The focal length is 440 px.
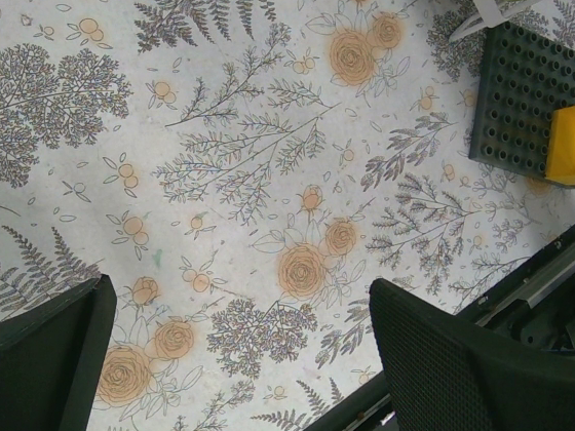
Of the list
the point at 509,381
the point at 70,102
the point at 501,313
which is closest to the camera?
the point at 509,381

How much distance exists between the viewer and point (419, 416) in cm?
10.8

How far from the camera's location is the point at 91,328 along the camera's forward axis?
0.12 m

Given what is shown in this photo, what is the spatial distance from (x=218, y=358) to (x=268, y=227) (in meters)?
0.10

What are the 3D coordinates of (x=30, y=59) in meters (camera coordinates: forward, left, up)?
(0.262, 0.160, 0.098)

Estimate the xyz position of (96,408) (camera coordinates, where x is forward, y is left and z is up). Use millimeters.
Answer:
(273, 125, -126)

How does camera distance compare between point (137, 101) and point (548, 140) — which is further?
point (548, 140)

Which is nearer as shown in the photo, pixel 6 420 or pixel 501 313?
pixel 6 420

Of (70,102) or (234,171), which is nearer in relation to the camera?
(70,102)

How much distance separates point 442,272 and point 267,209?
0.17 meters

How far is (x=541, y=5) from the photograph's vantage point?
44.3cm

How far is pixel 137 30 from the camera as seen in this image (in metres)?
0.29

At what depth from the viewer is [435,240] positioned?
15.27 inches

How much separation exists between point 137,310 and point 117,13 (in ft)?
0.65

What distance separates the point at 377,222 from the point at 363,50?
0.14m

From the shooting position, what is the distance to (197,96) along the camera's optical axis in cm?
30.5

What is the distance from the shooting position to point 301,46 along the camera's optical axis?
0.34 m

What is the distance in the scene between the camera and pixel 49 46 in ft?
0.87

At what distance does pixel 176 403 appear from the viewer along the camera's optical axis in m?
0.29

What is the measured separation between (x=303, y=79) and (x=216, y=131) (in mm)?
81

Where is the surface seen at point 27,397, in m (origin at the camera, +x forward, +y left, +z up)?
(0.085, 0.054, -0.038)

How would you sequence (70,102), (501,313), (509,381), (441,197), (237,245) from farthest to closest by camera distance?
(501,313) → (441,197) → (237,245) → (70,102) → (509,381)

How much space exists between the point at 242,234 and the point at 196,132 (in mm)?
79
